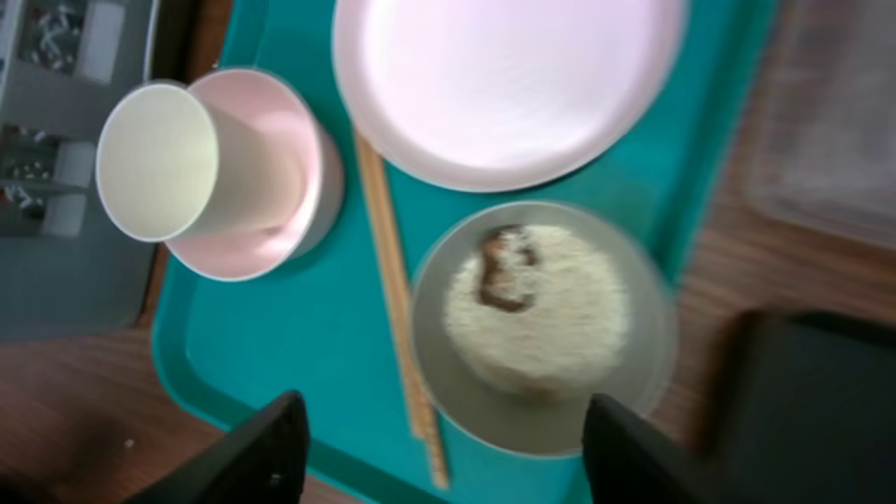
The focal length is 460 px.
Input: left or right for the small grey bowl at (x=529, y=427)
1) right
2) left
Output: 1
Input: Give the horizontal offset in the image from the fingertips to the cup.
1) 0.119 m to the left
2) 0.119 m to the right
Output: 1
Input: camera view, up or down, to get the fingers pointed at the small grey bowl
1) down
2) up
Output: 1
Input: How deep is the cup relative to the fingertips, in the gripper's pointing direction?
1) 0.068 m
2) 0.139 m
Output: 2
Input: How far forward must the end effector still travel before its fingertips draw level with the small grey bowl?
1) 0.029 m
2) 0.096 m
3) 0.053 m
Output: 2
